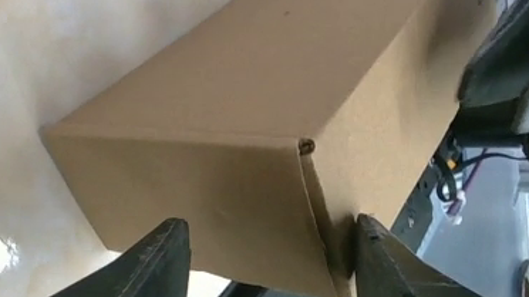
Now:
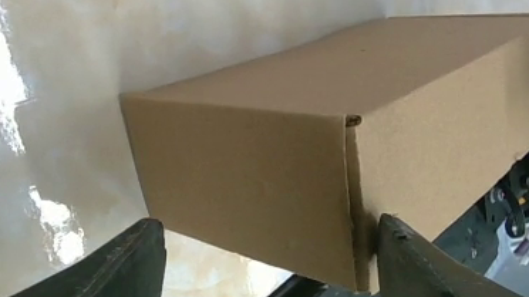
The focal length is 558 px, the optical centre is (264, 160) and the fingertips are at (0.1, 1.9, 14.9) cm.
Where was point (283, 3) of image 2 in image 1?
out of view
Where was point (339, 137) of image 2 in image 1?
[295, 168]
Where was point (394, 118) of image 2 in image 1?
[345, 123]
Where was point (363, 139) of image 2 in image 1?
[321, 162]
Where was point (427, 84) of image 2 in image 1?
[369, 73]
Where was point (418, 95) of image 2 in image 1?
[362, 88]
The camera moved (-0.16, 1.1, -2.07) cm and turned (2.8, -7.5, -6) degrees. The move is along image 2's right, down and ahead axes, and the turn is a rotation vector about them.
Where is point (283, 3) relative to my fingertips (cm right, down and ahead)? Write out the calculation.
Same point in image 1: out of view, so can't triangulate
Estimated depth ~ 25.3 cm
Right of the camera = (x - centre x) * depth / focal length = (283 - 264) * 25.3 / 558 = 0.9 cm
Down from the camera = (y - centre y) * depth / focal length = (3 - 160) * 25.3 / 558 = -7.1 cm
From the fingertips = (right, down, depth) - fingertips = (0.9, -7.1, 25.3) - (0.1, 1.9, 14.9) = (0.8, -9.0, 10.4) cm
Is that point where the fingertips would close? no
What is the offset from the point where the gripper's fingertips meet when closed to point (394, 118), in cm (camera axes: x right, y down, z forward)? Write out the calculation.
Same point in image 1: (345, 123)
Lens distortion: small
Without the rotation = (345, 123) rotated by (-2.8, 7.5, 6) degrees = (423, 162)
Parallax in y = 162 - 118 = 44 px
Pixels from centre = 162 - 160 = 2 px
Depth = (focal length * move down - pixels from centre * move ahead) / parallax = (558 * 1.1 - 2 * (-2.07)) / 44 = (613.8 - (-4.14)) / 44 = 617.94 / 44 = 14.0 cm
Right of the camera = (x - centre x) * depth / focal length = (394 - 264) * 14.0 / 558 = 3.3 cm
Down from the camera = (y - centre y) * depth / focal length = (118 - 160) * 14.0 / 558 = -1.1 cm
From the fingertips = (right, down, depth) - fingertips = (3.3, -1.1, 14.0) - (0.1, 1.9, 14.9) = (3.2, -3.0, -0.9) cm
Is that point where the fingertips would close? no
